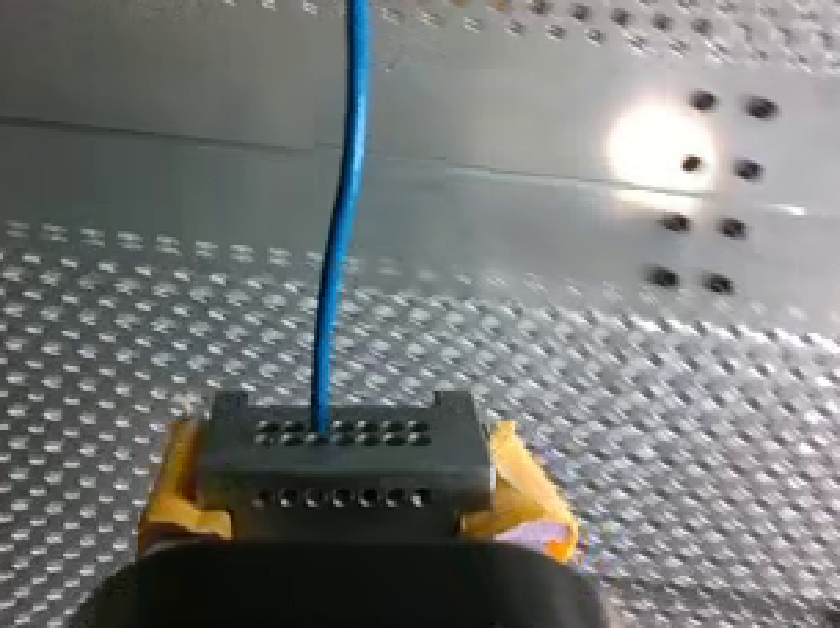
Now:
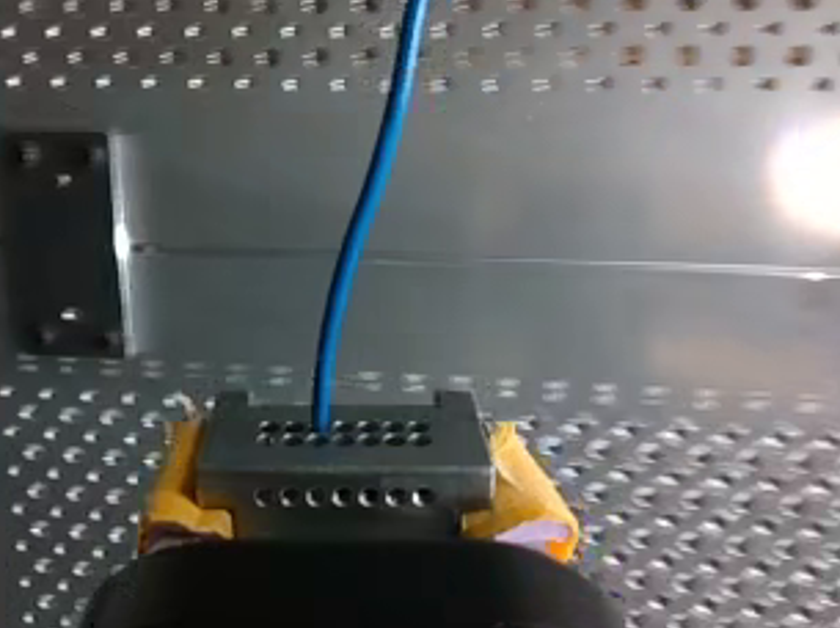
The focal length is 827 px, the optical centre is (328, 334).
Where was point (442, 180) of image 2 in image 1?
[148, 67]
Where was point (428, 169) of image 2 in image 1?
[136, 57]
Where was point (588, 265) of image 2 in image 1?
[263, 147]
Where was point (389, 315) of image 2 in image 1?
[107, 179]
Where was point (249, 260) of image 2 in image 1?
out of view
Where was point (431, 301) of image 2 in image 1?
[140, 169]
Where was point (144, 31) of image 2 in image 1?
out of view
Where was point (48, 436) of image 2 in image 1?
out of view
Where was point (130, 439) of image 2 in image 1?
out of view
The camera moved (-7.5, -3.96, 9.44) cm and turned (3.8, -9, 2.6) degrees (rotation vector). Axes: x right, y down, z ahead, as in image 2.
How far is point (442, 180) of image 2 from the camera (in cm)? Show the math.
Match in image 1: (148, 67)
Lens distortion: small
Corrected for the turn = (148, 67) rotated by (-3.8, 9, -2.6) degrees = (273, 137)
Shift in x = 273 - 442 = -169 px
Pixels from centre = 273 - 328 = -55 px
Depth = (focal length * move right - pixels from centre * move ahead) / shift = (827 * (-7.5) - (-55) * 9.44) / (-169) = (-6202.5 - (-519.2)) / (-169) = -5683.3 / (-169) = 33.6 cm
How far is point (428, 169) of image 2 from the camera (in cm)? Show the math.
Match in image 1: (136, 57)
Lens distortion: small
Corrected for the turn = (136, 57) rotated by (-3.8, 9, -2.6) degrees = (261, 128)
Shift in x = 261 - 428 = -167 px
Pixels from centre = 261 - 328 = -67 px
Depth = (focal length * move right - pixels from centre * move ahead) / shift = (827 * (-7.5) - (-67) * 9.44) / (-167) = (-6202.5 - (-632.48)) / (-167) = -5570.02 / (-167) = 33.4 cm
